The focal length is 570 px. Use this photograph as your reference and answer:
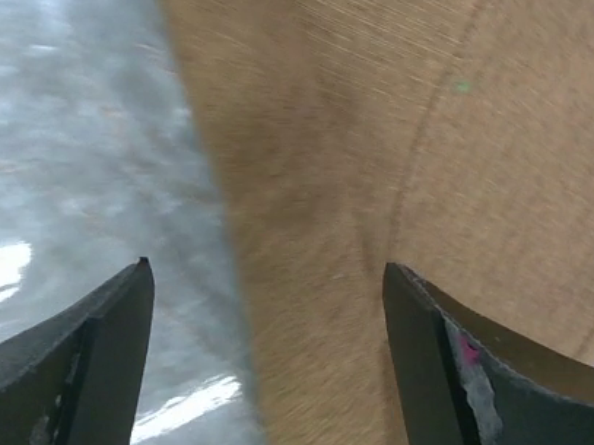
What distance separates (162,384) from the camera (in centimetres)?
19.8

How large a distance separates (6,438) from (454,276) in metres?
0.19

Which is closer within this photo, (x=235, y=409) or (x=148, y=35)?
(x=148, y=35)

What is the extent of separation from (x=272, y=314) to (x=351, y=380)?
0.04 m

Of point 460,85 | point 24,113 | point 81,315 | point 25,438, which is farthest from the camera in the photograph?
point 460,85

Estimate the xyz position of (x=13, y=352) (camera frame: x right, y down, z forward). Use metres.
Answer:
(-0.044, 0.020, 0.088)

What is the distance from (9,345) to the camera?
92 millimetres

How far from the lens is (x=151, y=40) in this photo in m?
0.17

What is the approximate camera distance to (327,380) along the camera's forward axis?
21.8cm

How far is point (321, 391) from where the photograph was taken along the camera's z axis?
0.22m

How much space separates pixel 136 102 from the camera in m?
0.17

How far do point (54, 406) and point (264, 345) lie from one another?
0.13 meters

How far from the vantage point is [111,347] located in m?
0.11

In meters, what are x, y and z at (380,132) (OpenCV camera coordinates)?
(0.029, -0.032, 0.203)

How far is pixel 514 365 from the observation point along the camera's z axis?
8.4cm

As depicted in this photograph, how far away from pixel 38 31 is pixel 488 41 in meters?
0.15

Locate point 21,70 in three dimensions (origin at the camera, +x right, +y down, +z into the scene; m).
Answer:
(-0.080, -0.044, 0.159)

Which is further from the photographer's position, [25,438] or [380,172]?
[380,172]

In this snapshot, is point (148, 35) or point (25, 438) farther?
point (148, 35)

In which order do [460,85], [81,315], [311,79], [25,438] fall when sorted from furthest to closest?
[460,85]
[311,79]
[81,315]
[25,438]

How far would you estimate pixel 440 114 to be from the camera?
0.21m

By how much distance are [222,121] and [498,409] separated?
130 millimetres
